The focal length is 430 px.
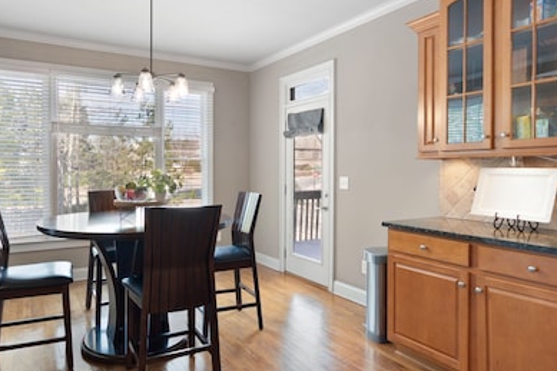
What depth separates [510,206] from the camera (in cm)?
272

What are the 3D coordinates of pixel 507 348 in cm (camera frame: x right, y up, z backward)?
(116, -83, -235)

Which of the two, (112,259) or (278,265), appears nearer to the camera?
(112,259)

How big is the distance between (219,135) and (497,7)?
366 centimetres

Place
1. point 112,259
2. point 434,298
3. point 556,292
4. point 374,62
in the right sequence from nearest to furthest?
point 556,292, point 434,298, point 112,259, point 374,62

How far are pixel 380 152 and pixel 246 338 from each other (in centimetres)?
195

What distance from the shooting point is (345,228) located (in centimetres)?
431

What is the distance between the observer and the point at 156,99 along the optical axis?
509 cm

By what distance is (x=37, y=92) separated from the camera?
4.33m

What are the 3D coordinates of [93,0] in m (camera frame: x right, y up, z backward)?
(-1.58, 1.57, -3.49)

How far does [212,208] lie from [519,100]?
1.82 metres

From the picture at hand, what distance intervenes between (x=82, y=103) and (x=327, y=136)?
272 cm

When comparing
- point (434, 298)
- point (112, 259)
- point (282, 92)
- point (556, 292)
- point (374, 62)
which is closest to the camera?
point (556, 292)

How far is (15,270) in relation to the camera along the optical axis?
2711mm

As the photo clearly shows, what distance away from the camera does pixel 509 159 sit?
2923 mm

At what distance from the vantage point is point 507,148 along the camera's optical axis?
257cm

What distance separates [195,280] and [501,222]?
1.94 metres

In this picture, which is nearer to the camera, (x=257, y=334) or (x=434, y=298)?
(x=434, y=298)

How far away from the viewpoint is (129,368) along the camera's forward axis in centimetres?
265

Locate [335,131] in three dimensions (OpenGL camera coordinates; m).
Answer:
(0.56, 0.55, -4.40)

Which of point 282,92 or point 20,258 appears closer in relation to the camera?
point 20,258

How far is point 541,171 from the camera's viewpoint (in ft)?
8.71

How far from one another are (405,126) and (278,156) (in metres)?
1.91
